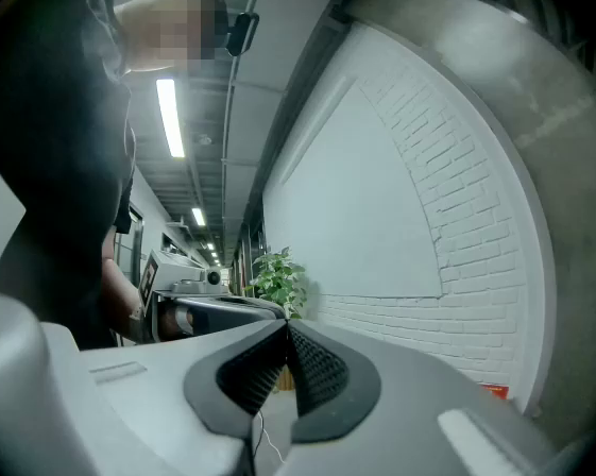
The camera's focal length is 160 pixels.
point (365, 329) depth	1.010 m
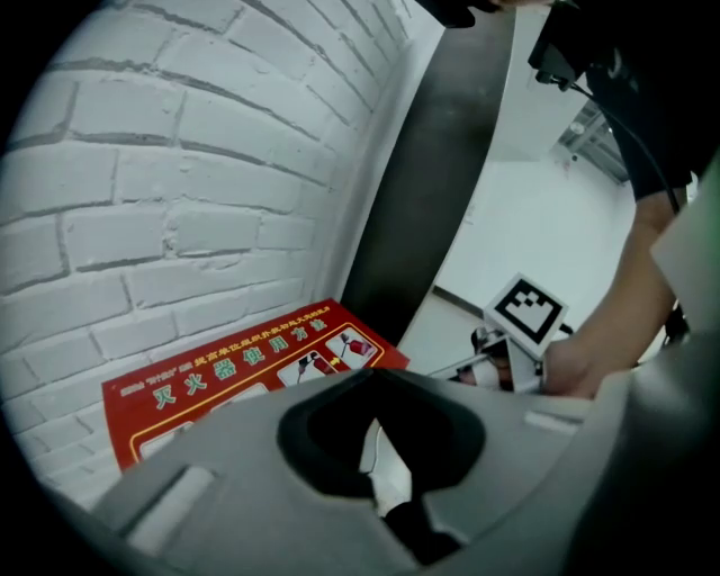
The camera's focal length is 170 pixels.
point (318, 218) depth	0.307 m
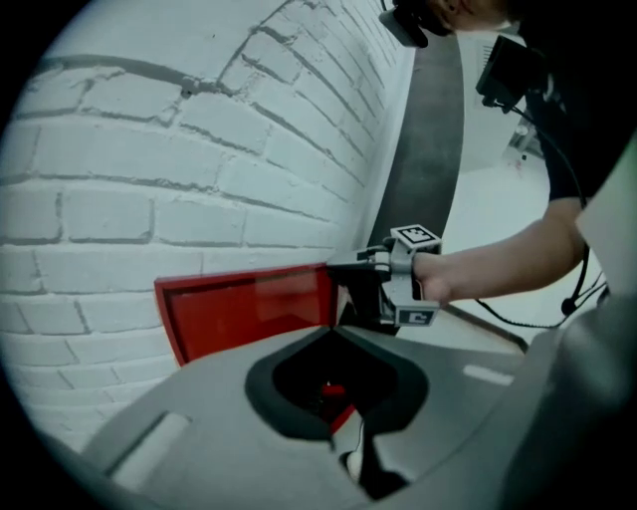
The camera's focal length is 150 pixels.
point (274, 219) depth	0.232 m
